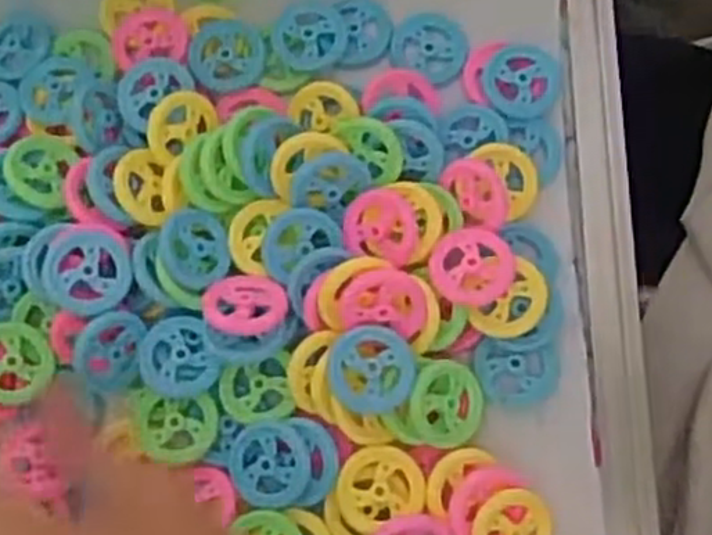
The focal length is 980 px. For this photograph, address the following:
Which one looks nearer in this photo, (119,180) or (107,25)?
(119,180)

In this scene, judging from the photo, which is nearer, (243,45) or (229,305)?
(229,305)

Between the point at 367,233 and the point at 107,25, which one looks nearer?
the point at 367,233

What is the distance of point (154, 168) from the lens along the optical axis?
361mm

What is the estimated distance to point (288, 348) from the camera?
350mm

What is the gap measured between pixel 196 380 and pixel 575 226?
150 millimetres

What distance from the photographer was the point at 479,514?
1.084ft

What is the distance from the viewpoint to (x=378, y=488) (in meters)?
0.33

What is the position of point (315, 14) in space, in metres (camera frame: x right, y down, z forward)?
(-0.016, -0.099, 0.380)

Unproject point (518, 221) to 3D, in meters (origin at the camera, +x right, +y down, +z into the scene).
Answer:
(0.060, -0.017, 0.361)

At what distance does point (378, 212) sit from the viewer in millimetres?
347

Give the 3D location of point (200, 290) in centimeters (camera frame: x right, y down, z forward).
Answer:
(-5.6, 0.8, 34.9)

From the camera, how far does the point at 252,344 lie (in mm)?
339

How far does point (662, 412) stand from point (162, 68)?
0.829 ft

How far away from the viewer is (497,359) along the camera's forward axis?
34.9cm

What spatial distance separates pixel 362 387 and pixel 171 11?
6.69 inches

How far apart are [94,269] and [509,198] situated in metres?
0.15

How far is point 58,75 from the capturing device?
37.6cm

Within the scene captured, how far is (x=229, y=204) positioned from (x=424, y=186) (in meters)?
0.07

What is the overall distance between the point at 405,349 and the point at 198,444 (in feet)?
0.26

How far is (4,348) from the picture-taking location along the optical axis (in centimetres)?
34.9
